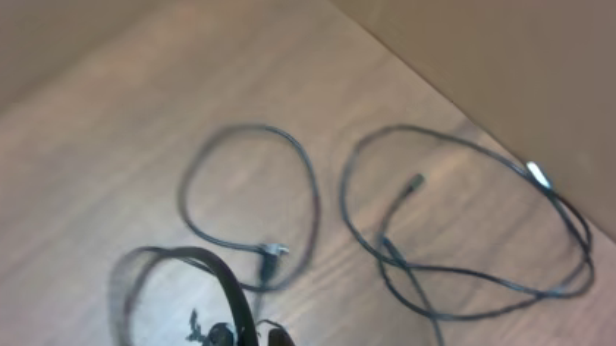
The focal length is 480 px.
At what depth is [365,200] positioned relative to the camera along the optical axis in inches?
20.90

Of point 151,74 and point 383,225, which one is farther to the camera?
point 151,74

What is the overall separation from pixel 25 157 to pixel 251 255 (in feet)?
0.960

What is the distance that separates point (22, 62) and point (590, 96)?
56.8cm

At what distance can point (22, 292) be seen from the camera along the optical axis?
1.563 feet

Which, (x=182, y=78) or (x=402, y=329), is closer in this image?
(x=402, y=329)

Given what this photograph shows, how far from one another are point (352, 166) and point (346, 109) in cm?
7.2

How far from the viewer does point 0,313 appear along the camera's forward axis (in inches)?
18.42

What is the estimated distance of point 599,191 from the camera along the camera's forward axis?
0.514 meters

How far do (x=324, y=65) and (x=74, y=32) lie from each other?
0.978ft

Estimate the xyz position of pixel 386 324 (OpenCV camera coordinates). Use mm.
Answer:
(78, 153, 486)

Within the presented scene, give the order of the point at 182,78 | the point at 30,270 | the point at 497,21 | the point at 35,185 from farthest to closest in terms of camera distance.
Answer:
1. the point at 182,78
2. the point at 35,185
3. the point at 30,270
4. the point at 497,21

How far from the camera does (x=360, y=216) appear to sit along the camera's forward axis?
52.4cm

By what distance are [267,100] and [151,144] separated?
14.6 cm

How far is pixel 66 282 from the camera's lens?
0.483 m

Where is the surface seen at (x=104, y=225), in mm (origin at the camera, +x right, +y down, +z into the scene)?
(-225, 58, 506)

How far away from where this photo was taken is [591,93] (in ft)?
1.436

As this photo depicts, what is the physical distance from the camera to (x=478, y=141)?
0.561 m

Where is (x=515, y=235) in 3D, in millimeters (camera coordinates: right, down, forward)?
(218, 66, 525)

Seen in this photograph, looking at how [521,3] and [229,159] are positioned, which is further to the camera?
[229,159]

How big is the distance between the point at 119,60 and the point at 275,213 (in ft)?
0.916

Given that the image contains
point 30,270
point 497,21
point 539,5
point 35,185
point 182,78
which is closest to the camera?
point 539,5

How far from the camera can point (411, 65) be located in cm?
58.9
